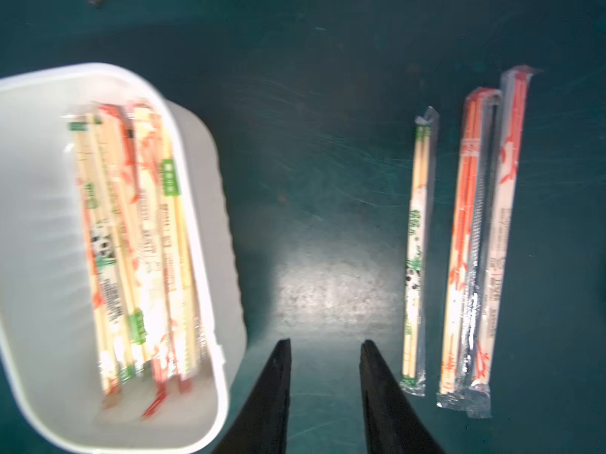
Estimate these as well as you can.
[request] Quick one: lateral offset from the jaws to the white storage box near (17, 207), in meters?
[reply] Just about 0.228 meters to the left.
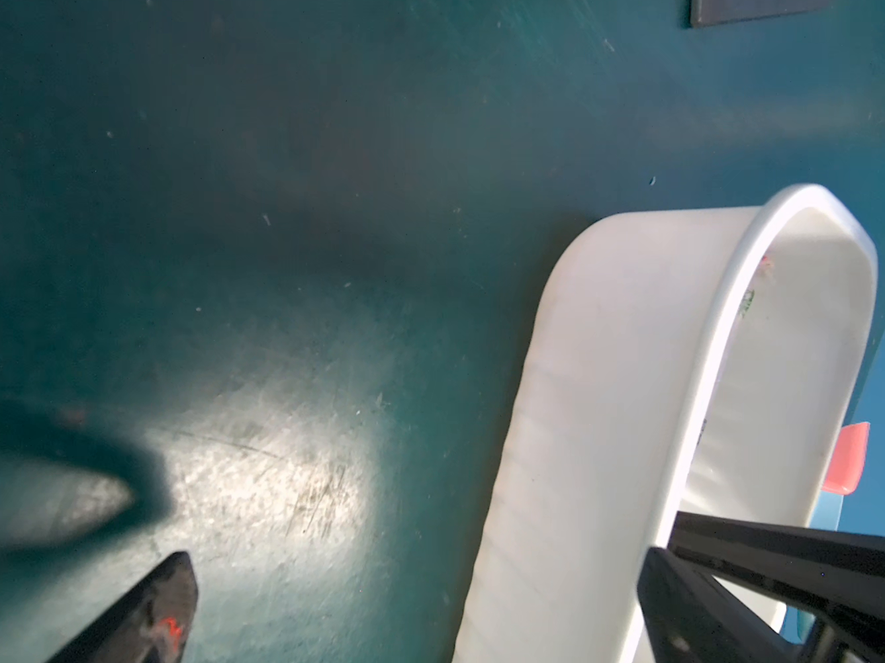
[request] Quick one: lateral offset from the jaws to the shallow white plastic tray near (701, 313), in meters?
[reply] Just about 0.066 meters to the right.
